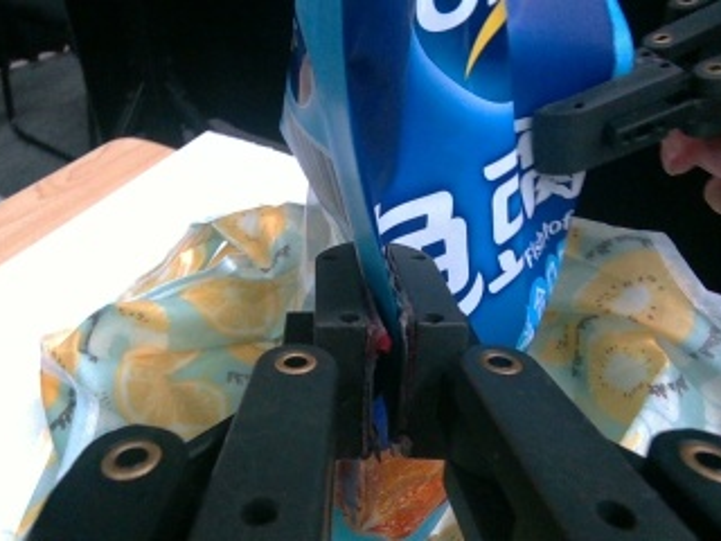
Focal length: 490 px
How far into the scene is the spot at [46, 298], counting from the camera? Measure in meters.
about 0.269 m

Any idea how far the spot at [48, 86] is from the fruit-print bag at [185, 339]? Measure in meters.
about 2.080 m

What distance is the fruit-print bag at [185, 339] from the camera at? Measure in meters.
about 0.222 m

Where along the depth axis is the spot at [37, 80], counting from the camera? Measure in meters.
about 1.831 m

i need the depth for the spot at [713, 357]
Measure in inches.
about 8.0 in

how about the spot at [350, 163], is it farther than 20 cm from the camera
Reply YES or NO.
NO

